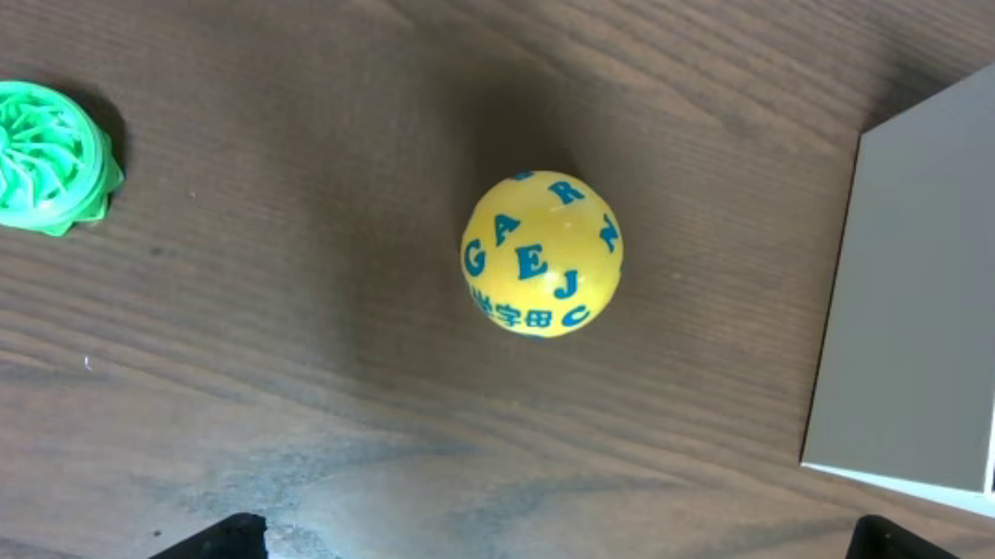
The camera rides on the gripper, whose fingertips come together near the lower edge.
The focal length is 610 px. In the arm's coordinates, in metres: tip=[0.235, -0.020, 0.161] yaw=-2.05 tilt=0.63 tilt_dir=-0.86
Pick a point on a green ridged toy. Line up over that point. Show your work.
Green ridged toy: pixel (34, 169)
Where the gripper would land: (437, 459)
Offset right in the image ≈ -0.148 m
Offset up in the image ≈ 0.103 m
Image right, in the arm's axes = (cos(yaw), sin(yaw)) = (cos(-2.05), sin(-2.05)) = (-0.461, -0.887)
Image up, in the arm's axes = (-sin(yaw), cos(yaw)) = (0.887, -0.461)
Move = offset right × image right + offset up × image up = -0.148 × (-0.461, -0.887) + 0.103 × (0.887, -0.461) = (0.160, 0.084) m
Goal = tip + move = (0.235, -0.020) + (0.160, 0.084) = (0.395, 0.064) m
Distance to move = √(0.160² + 0.084²) = 0.181 m
Lined up before the move (within 0.02 m)? 0.181 ≥ 0.02, so no
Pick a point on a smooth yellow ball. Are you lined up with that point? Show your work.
Smooth yellow ball: pixel (541, 240)
Where the gripper would land: (437, 459)
Offset right in the image ≈ 0.027 m
Offset up in the image ≈ 0.082 m
Image right, in the arm's axes = (cos(yaw), sin(yaw)) = (cos(-2.05), sin(-2.05)) = (-0.461, -0.887)
Image up, in the arm's axes = (-sin(yaw), cos(yaw)) = (0.887, -0.461)
Move = offset right × image right + offset up × image up = 0.027 × (-0.461, -0.887) + 0.082 × (0.887, -0.461) = (0.060, -0.062) m
Goal = tip + move = (0.235, -0.020) + (0.060, -0.062) = (0.295, -0.082) m
Distance to move = √(0.060² + (-0.062)²) = 0.086 m
Lined up (within 0.02 m)? 0.086 ≥ 0.02, so no
